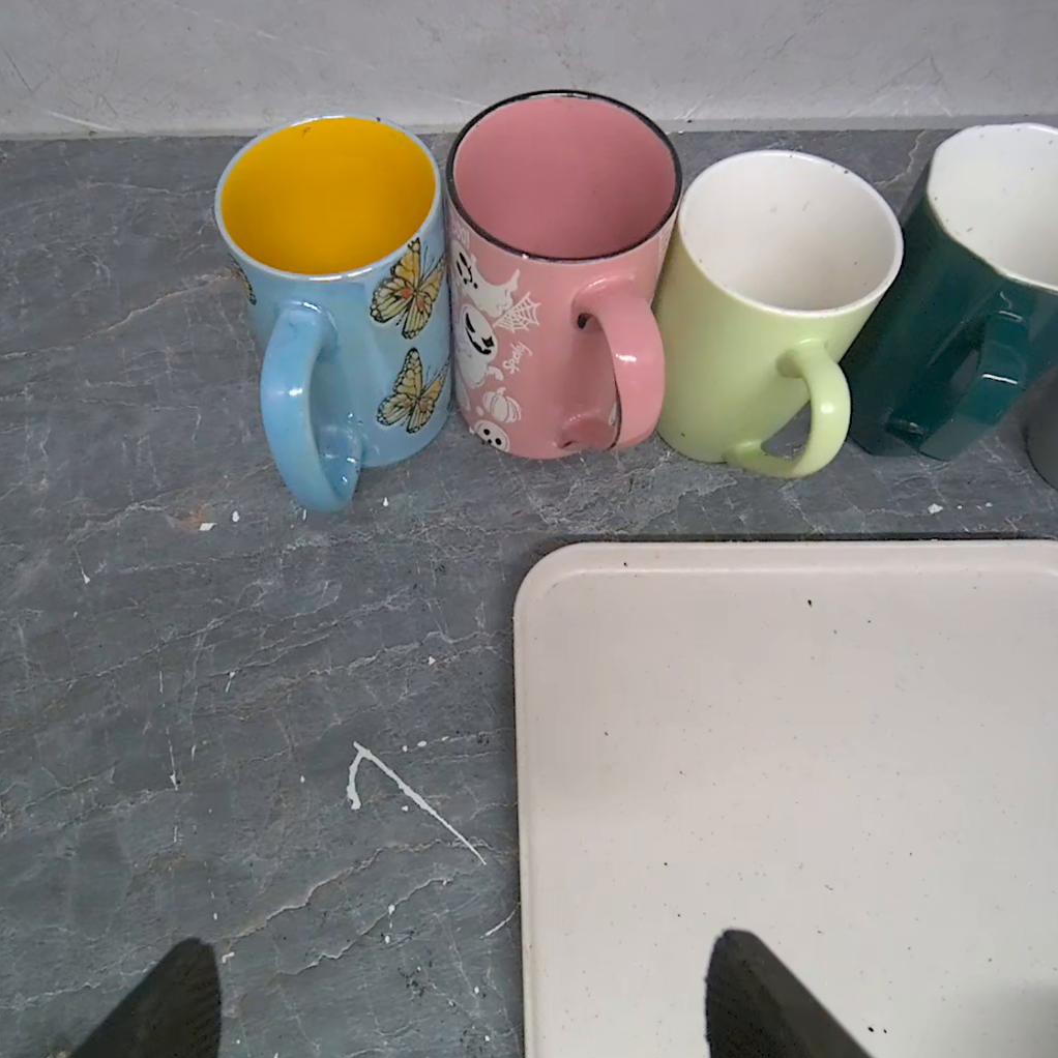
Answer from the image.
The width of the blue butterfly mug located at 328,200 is 76 mm.
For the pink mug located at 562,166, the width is 78 mm.
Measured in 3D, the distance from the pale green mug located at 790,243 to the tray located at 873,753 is 204 mm.
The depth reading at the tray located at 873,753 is 284 mm.
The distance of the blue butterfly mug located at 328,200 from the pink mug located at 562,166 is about 99 mm.
